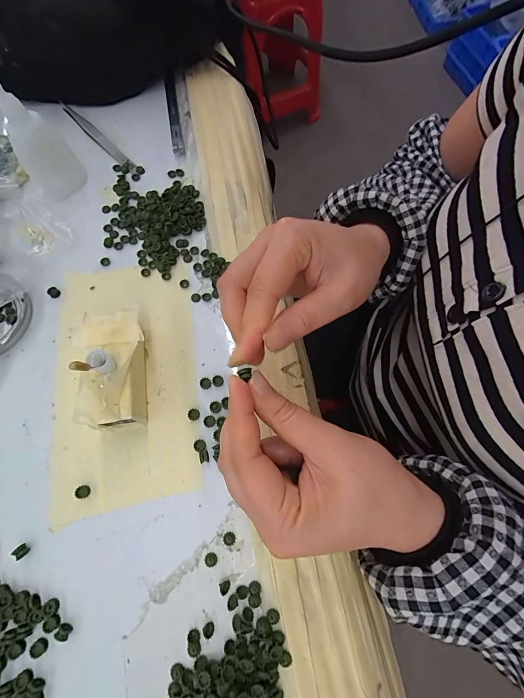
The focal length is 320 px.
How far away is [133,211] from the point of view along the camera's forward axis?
0.999ft

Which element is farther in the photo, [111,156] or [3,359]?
[111,156]

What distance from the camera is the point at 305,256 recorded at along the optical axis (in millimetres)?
183

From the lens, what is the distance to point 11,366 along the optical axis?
25.9 centimetres

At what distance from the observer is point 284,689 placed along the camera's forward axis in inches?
7.53

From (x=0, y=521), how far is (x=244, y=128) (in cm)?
40.8

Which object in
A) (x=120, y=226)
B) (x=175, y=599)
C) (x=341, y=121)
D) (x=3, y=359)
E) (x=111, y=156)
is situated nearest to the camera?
(x=175, y=599)

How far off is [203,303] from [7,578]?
23.2 centimetres

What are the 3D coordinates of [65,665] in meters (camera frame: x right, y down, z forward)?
(-0.120, 0.193, 0.196)

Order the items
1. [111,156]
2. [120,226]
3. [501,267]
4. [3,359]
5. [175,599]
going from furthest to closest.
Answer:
[111,156] > [120,226] > [3,359] > [175,599] > [501,267]

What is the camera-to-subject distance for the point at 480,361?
18.6cm

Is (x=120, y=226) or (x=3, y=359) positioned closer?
(x=3, y=359)

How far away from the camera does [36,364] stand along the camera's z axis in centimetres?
26.0

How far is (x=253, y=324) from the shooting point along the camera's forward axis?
6.82 inches

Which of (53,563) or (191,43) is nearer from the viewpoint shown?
(53,563)

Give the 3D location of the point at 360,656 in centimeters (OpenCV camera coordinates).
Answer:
(6.0, 18.7, 19.6)

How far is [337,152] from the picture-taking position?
158.8cm

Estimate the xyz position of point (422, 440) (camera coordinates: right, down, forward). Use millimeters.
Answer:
(142, 81, 285)

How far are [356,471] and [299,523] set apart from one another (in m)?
0.036

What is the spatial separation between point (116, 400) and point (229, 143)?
277 mm

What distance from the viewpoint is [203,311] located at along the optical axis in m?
0.275

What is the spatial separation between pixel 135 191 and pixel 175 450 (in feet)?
0.814

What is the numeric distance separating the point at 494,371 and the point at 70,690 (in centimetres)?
30.9
